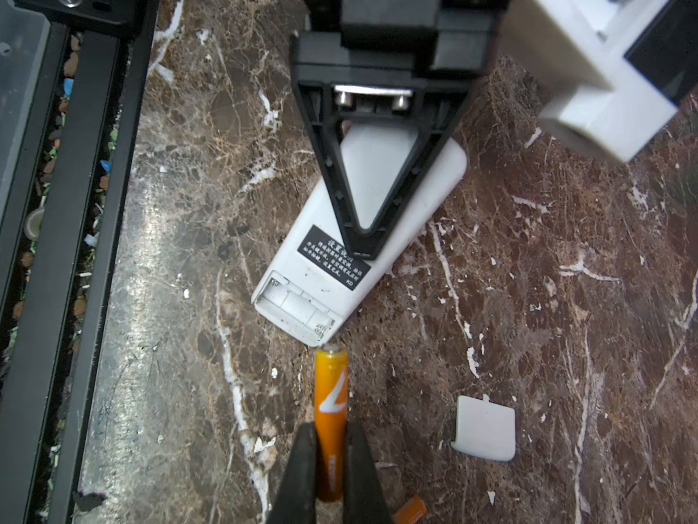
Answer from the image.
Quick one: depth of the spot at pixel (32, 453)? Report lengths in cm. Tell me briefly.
In camera coordinates, the spot at pixel (32, 453) has a depth of 13.4 cm.
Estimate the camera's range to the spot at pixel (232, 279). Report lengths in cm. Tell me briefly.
The depth of the spot at pixel (232, 279) is 18.5 cm.
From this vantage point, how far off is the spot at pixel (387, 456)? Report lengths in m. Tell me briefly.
In this image, the depth of the spot at pixel (387, 456) is roughly 0.193 m.
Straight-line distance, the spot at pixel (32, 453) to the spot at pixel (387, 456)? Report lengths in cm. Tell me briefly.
Going straight from the spot at pixel (32, 453) to the spot at pixel (387, 456) covers 19.9 cm.
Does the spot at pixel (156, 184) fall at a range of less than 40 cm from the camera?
Yes.
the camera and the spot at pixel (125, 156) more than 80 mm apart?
Yes.
